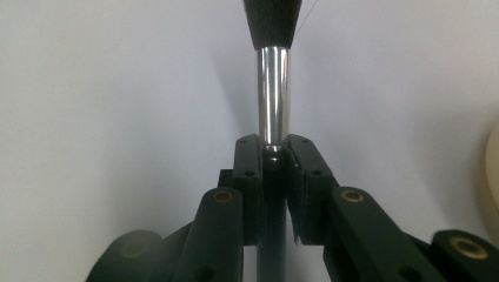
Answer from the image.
Prompt: For a two-finger grasp, how wide is the shiny metal ferrule? (Unit: inches)
Response: 0.4

Prompt: Work out how long the shiny metal ferrule is. (Unit: inches)
Response: 1.3

